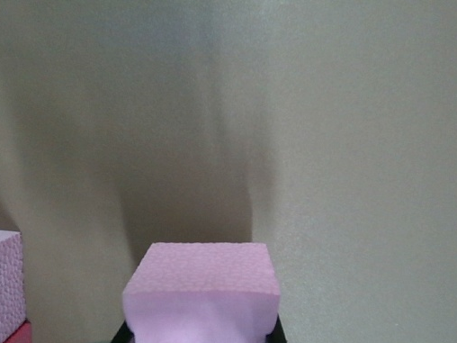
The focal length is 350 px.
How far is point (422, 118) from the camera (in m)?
0.194
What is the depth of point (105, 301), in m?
0.216
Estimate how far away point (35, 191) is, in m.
0.202
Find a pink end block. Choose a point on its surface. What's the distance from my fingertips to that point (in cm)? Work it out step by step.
Where the fingertips would meet: pixel (204, 337), depth ≈ 16.4 cm
Pink end block: pixel (201, 301), depth ≈ 13.1 cm
Forward = object depth − fingertip depth = 13.1 − 16.4 = -3.3 cm
Right of the fingertips ≈ 0.1 cm
Down from the fingertips ≈ -2.6 cm
Distance = √(forward² + right² + down²) = √((-3.3)² + 0.1² + (-2.6)²) = 4.2 cm
